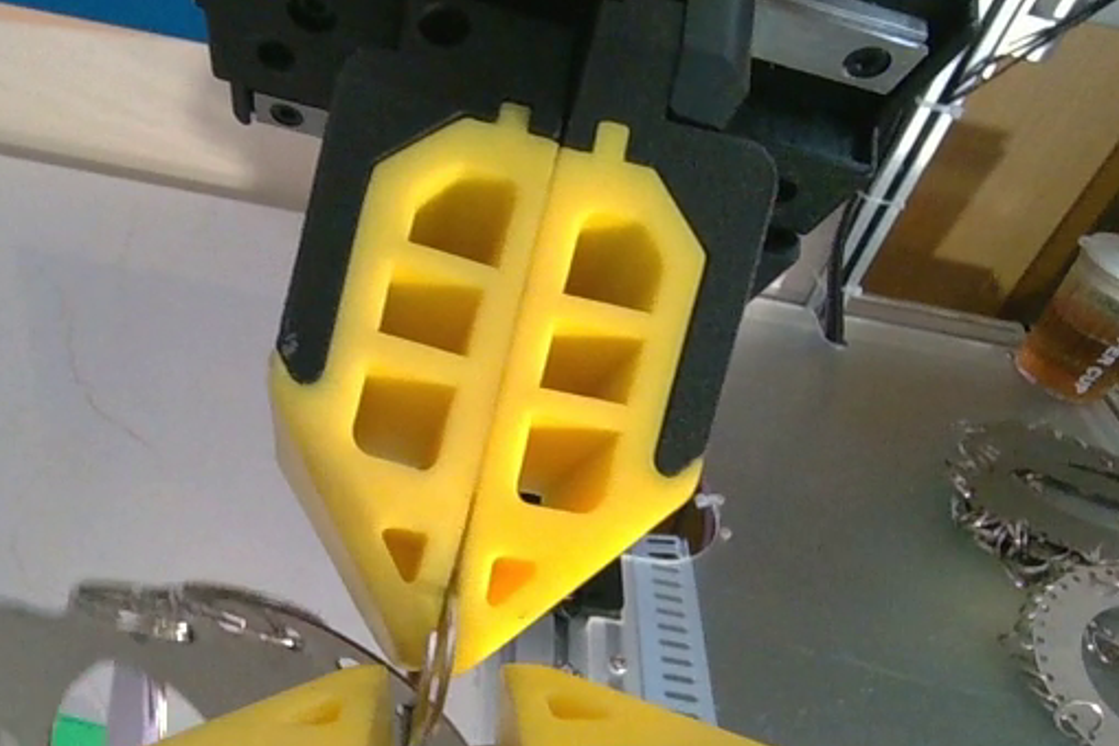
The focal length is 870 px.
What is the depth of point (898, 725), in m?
0.472
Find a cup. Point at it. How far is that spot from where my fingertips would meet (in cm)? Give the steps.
Where the fingertips would meet: at (445, 708), depth: about 9.4 cm
Cup: at (1078, 312), depth: about 71.8 cm
Ahead = object depth - fingertip depth = 71.8 - 9.4 = 62.4 cm
Right of the fingertips: about 54.2 cm
Down from the fingertips: about -9.7 cm
Total distance = sqrt(ahead^2 + right^2 + down^2) = sqrt(62.4^2 + 54.2^2 + (-9.7)^2) = 83.2 cm
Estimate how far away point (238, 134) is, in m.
0.773
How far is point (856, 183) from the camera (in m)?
0.129
